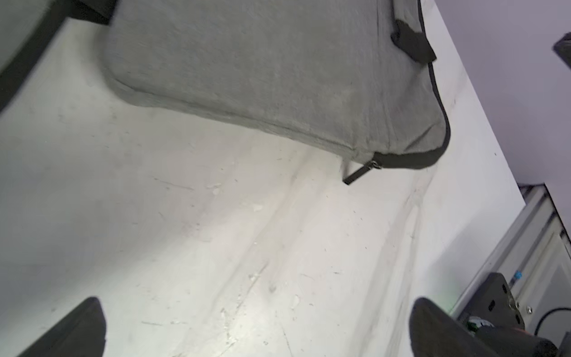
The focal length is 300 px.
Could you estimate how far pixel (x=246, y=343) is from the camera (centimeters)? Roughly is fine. ~22 cm.
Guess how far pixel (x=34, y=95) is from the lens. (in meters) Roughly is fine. ~0.17 m.
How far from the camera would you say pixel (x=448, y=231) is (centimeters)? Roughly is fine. ~37 cm.
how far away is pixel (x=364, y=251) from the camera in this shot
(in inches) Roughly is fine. ~12 in.
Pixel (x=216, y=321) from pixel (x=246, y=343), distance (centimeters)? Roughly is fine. ~3 cm.
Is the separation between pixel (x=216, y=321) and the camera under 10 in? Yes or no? Yes.
